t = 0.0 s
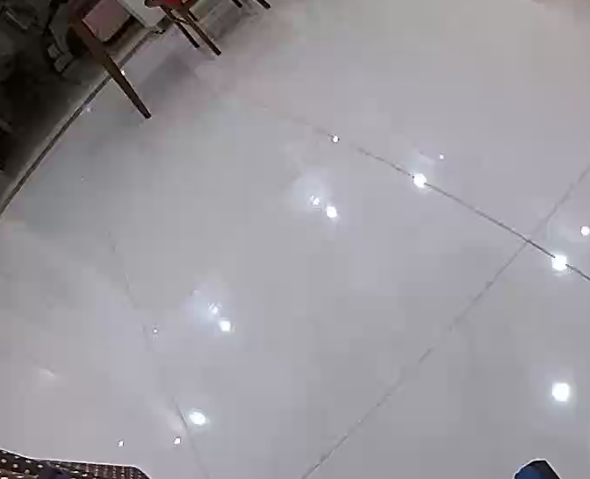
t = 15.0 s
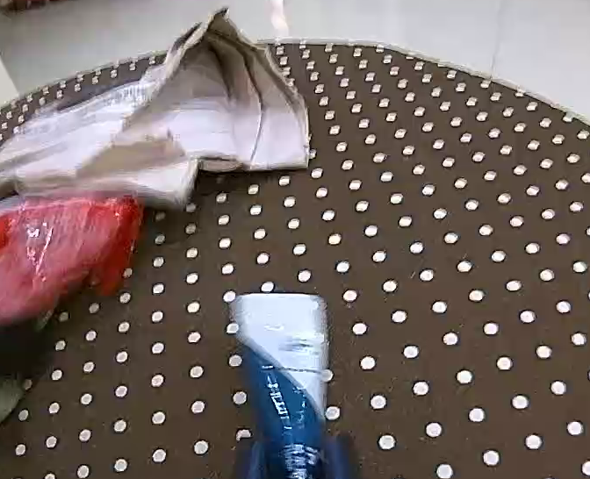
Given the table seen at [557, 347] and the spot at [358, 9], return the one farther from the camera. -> Seen from the camera, of the table seen at [557, 347] and the spot at [358, 9] the further one is the spot at [358, 9].
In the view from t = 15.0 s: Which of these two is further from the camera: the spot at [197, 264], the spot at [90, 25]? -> Of the spot at [197, 264] and the spot at [90, 25], the camera is farther from the spot at [90, 25].
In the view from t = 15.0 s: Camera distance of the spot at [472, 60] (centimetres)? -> From the look of it, the spot at [472, 60] is 167 cm from the camera.
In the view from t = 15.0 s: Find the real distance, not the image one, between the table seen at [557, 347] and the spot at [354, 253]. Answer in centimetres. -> Going straight from the table seen at [557, 347] to the spot at [354, 253] covers 6 cm.
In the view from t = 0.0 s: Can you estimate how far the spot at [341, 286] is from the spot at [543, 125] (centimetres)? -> Taking depth into account, the spot at [543, 125] and the spot at [341, 286] are 61 cm apart.
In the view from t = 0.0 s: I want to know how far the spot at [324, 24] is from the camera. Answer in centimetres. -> Relative to the camera, the spot at [324, 24] sits at a depth of 222 cm.
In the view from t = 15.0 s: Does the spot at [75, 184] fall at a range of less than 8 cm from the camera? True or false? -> False.
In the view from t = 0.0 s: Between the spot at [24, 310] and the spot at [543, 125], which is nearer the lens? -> Of the spot at [543, 125] and the spot at [24, 310], the lower depth value goes to the spot at [543, 125].
